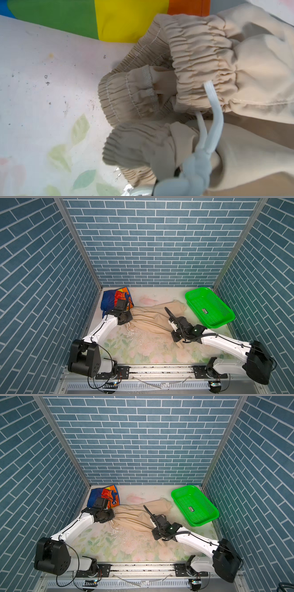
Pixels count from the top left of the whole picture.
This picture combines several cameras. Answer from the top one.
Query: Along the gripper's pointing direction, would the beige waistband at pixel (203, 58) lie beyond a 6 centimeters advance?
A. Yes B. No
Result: B
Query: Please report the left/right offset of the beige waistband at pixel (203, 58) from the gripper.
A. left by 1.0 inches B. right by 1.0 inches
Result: B
